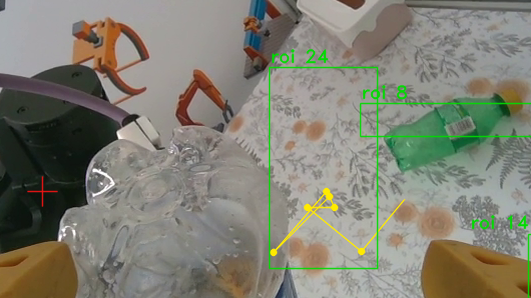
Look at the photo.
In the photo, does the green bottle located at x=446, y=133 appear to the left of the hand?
no

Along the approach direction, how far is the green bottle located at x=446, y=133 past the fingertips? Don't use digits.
thirty-four centimetres

